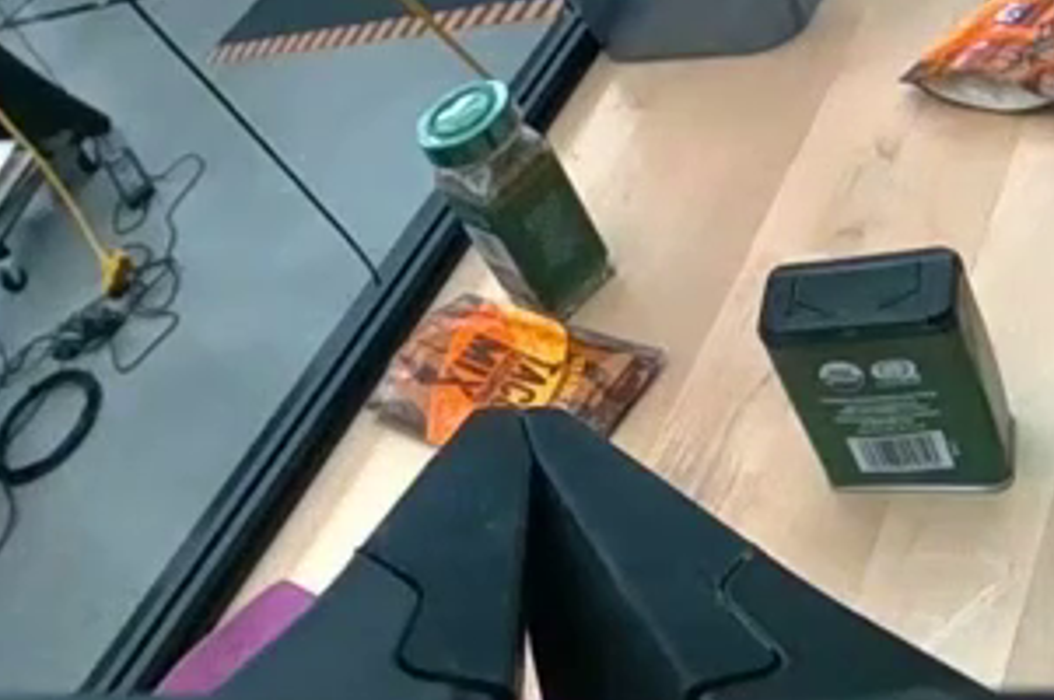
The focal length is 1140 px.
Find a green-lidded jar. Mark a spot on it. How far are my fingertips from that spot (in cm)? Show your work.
Where the fingertips would meet: pixel (503, 471), depth ≈ 11.0 cm
Green-lidded jar: pixel (502, 176), depth ≈ 48.5 cm
Forward = object depth − fingertip depth = 48.5 − 11.0 = 37.5 cm
Right of the fingertips ≈ 3.4 cm
Down from the fingertips ≈ -6.0 cm
Total distance = √(forward² + right² + down²) = √(37.5² + 3.4² + (-6.0)²) = 38.1 cm
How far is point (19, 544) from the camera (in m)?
2.243
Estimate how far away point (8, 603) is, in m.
2.114
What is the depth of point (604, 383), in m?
0.476
